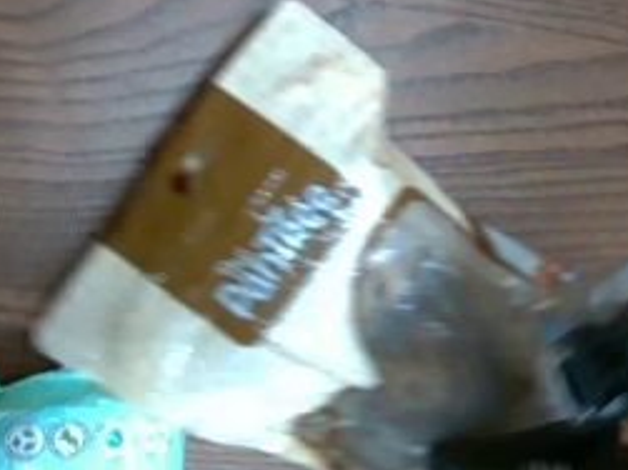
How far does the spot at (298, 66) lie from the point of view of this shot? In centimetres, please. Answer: Somewhere near 30.7 centimetres.
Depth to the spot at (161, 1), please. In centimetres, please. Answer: Depth: 30.3 centimetres.
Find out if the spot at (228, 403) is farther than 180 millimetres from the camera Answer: yes
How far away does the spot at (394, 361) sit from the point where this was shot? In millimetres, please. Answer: Roughly 320 millimetres.
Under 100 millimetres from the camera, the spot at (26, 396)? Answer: no
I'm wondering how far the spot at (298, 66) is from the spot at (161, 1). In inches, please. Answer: Around 2.2 inches, point to point.
